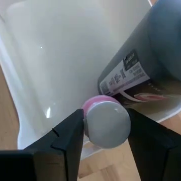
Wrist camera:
distant one of the white tray at pixel (33, 65), the larger dark bottle at pixel (168, 55):
the white tray
nearer to lens (the spot at pixel (133, 169) / the spot at pixel (151, 99)):
the spot at pixel (151, 99)
the spot at pixel (160, 155) depth from viewpoint:
6.6 centimetres
the spot at pixel (37, 20) depth (from camera):
20.6 centimetres
the spot at pixel (145, 39) camera range:
7.1 centimetres
